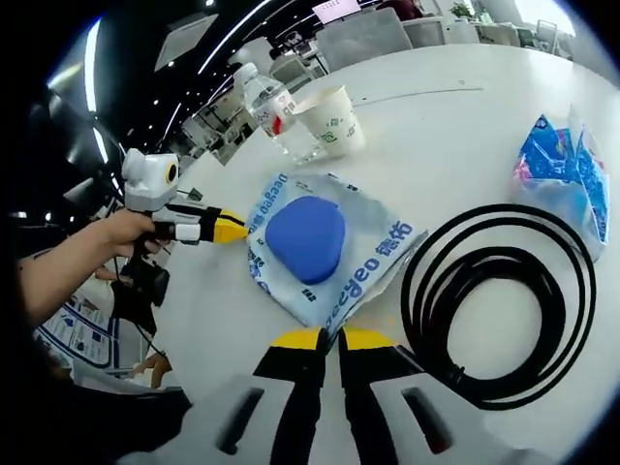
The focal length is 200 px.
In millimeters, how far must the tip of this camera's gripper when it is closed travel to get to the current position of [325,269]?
50

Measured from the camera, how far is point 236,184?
432 millimetres

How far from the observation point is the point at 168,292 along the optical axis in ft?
1.19

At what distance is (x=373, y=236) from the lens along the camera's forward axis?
0.16m

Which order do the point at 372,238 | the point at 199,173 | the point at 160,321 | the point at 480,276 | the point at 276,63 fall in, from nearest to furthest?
the point at 480,276 < the point at 372,238 < the point at 160,321 < the point at 199,173 < the point at 276,63

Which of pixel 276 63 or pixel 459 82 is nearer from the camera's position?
pixel 459 82

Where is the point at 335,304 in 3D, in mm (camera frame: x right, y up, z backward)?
(6, -51, -146)

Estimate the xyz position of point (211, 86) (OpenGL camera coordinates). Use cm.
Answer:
(-294.6, 380.1, -354.9)

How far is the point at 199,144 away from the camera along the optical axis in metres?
4.13

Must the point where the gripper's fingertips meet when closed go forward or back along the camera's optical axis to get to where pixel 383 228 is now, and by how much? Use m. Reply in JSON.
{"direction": "forward", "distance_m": 0.029}

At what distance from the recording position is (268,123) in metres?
0.24

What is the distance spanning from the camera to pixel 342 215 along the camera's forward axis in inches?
7.45

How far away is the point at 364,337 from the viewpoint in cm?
9.2

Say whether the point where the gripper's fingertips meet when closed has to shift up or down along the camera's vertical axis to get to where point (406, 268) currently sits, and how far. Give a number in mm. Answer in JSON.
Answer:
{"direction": "up", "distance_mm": 31}

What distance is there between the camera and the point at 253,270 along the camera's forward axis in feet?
0.70

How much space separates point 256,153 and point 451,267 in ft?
1.72

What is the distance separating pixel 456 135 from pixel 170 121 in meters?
6.20

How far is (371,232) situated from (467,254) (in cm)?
7.7

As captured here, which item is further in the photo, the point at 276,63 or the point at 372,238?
the point at 276,63

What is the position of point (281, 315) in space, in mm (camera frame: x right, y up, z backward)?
(-42, -73, -177)

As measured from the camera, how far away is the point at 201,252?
34.9 cm

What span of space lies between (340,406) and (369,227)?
0.468 feet

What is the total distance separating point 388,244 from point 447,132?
171 mm

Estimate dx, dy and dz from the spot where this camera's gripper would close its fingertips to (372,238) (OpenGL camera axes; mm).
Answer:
(24, 53, -30)

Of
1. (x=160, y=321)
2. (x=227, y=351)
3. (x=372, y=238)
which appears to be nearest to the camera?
(x=372, y=238)

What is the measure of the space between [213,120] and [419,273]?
5.50 metres

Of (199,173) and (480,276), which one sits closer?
(480,276)
